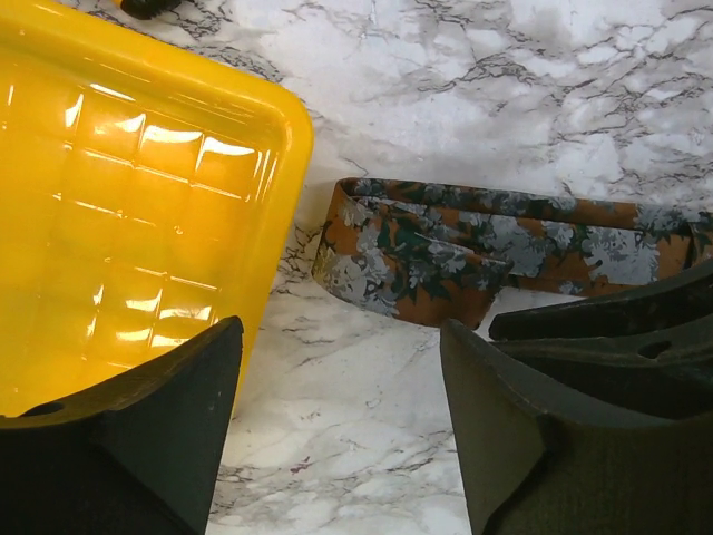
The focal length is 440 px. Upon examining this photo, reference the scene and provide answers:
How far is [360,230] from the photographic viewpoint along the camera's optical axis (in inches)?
7.68

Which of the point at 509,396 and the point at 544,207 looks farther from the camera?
the point at 544,207

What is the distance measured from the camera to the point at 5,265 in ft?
0.686

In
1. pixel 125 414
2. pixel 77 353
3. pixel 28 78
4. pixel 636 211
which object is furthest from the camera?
pixel 636 211

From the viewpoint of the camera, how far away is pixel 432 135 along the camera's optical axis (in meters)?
0.236

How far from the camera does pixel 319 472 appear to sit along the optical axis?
0.267 m

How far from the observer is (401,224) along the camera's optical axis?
0.659 feet

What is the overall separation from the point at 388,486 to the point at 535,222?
0.186 meters

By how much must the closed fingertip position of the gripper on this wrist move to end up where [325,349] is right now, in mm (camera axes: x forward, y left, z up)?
(102, 13, -25)

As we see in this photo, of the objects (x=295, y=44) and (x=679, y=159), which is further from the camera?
(x=679, y=159)

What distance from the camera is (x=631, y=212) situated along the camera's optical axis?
0.257 meters

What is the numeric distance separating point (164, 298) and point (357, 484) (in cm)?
16.3

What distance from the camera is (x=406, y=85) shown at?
8.97 inches

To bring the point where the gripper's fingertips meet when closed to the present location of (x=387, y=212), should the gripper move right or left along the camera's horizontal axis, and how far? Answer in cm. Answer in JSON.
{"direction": "right", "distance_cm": 2.0}

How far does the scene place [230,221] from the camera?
0.738 feet

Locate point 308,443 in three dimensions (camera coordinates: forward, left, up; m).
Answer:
(0.261, 0.031, -0.102)

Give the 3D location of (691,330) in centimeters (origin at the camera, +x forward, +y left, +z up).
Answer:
(13.3, -10.2, -1.8)

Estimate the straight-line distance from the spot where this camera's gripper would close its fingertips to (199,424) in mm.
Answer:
55

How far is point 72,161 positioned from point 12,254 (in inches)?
2.14

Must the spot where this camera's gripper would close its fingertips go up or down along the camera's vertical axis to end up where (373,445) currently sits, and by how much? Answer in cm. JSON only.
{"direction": "down", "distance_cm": 8.8}

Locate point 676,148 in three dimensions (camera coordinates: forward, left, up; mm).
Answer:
(264, -194, 76)

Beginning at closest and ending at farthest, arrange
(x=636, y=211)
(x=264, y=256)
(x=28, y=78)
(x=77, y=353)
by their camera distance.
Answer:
1. (x=264, y=256)
2. (x=28, y=78)
3. (x=77, y=353)
4. (x=636, y=211)

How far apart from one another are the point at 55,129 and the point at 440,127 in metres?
0.189

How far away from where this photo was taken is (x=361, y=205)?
0.642 feet

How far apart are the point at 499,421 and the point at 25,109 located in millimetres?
237

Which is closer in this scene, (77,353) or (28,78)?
(28,78)

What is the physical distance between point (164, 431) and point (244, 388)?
0.161 m
